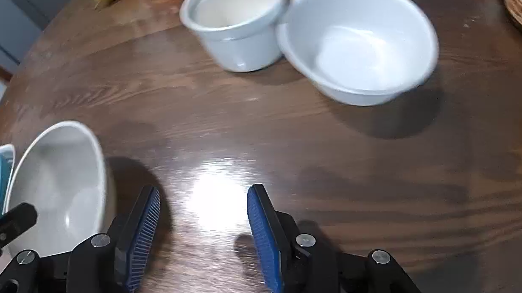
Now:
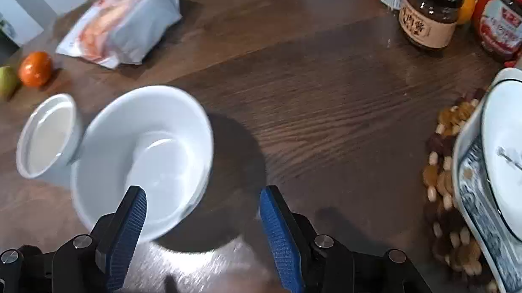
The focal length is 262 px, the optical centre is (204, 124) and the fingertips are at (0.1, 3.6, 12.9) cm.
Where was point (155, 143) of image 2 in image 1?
[342, 38]
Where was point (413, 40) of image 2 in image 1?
[515, 20]
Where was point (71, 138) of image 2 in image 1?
[277, 2]
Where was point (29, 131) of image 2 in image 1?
out of view
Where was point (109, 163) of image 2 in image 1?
[308, 38]
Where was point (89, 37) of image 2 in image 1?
out of view
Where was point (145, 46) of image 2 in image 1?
out of view
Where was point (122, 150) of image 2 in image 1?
[316, 33]
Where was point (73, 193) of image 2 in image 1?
[285, 49]
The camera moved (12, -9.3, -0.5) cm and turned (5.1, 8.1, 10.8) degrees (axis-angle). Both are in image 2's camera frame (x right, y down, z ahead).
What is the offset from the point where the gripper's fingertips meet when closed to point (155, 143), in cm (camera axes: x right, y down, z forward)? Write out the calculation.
Match in image 1: (342, 38)
Lens distortion: too large to triangulate
Depth by eye ≈ 22.3 cm
Right of the camera = (x - centre x) · depth / focal length = (155 - 204) · 22.3 / 262 = -4.2 cm
Down from the camera = (y - centre y) · depth / focal length = (143 - 124) · 22.3 / 262 = 1.6 cm
From the fingertips = (right, down, depth) - fingertips = (-4.2, 1.6, 22.3) - (0.1, 3.6, 12.9) = (-4.3, -2.0, 9.4) cm
Is that point where the fingertips would close? no
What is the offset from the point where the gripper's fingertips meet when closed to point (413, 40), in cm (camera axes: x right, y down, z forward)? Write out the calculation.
Match in image 1: (515, 20)
Lens distortion: too large to triangulate
Depth by eye ≈ 16.9 cm
Right of the camera ≈ 18.5 cm
Down from the camera ≈ -7.4 cm
From the fingertips = (right, down, depth) - fingertips = (18.5, -7.4, 16.9) - (0.1, 3.6, 12.9) = (18.4, -11.0, 4.0) cm
Is that point where the fingertips would close? no
